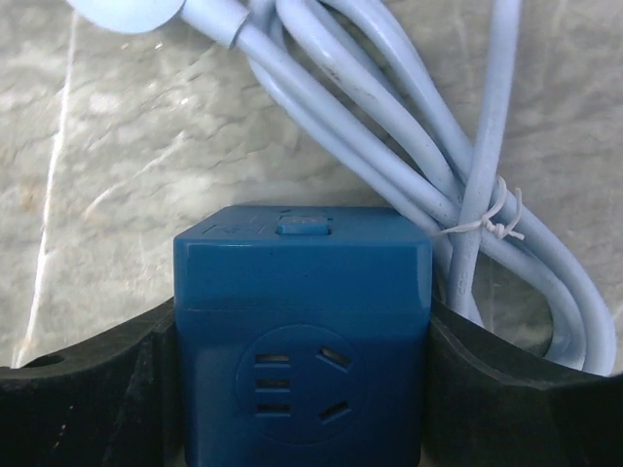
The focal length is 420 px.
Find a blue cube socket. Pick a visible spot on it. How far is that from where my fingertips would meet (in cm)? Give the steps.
Where the fingertips would meet: at (309, 284), depth ≈ 14.9 cm
Blue cube socket: at (302, 279), depth ≈ 9.3 cm
Ahead = object depth − fingertip depth = 9.3 − 14.9 = -5.6 cm
Right of the fingertips ≈ 0.1 cm
Down from the fingertips ≈ -0.8 cm
Total distance = √(ahead² + right² + down²) = √((-5.6)² + 0.1² + (-0.8)²) = 5.7 cm
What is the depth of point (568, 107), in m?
0.145
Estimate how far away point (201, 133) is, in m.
0.141
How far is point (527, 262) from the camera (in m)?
0.154
